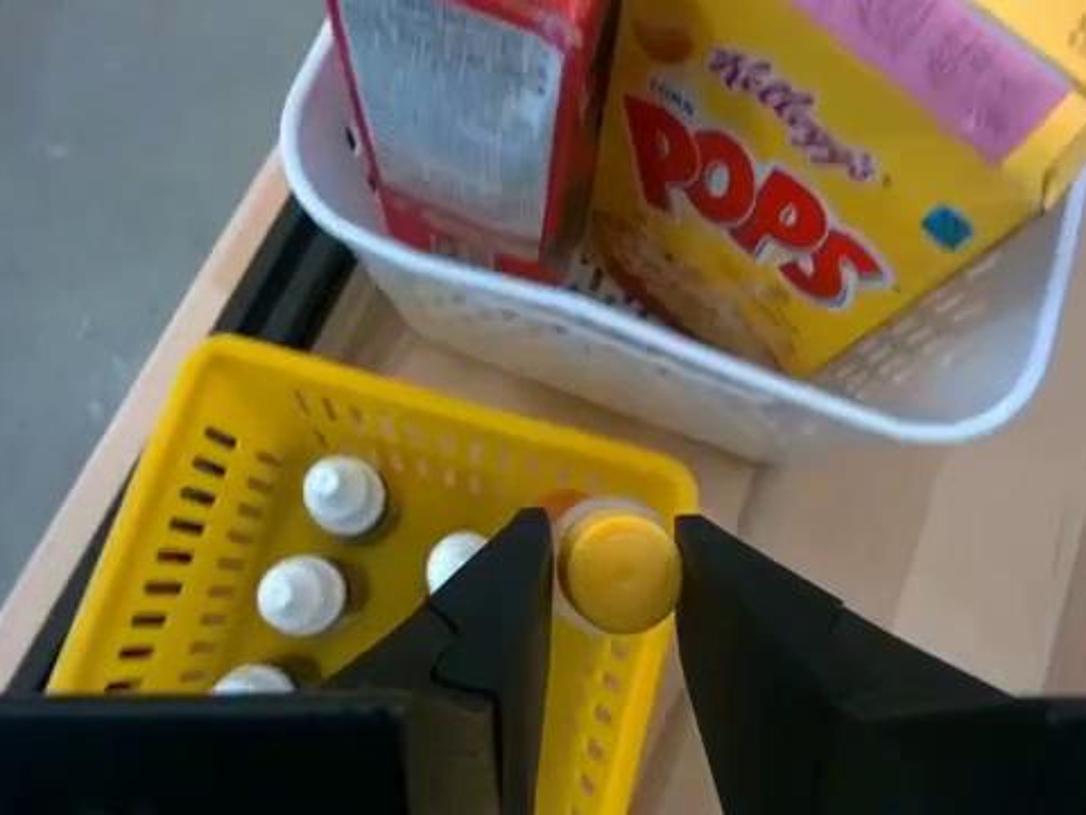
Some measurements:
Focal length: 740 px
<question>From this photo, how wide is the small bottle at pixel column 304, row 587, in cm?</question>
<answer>1.9 centimetres.</answer>
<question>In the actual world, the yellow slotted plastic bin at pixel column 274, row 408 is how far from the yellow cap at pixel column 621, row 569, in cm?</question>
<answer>11.5 centimetres.</answer>
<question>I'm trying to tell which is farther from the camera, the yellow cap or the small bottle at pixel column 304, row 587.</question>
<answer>The small bottle.</answer>
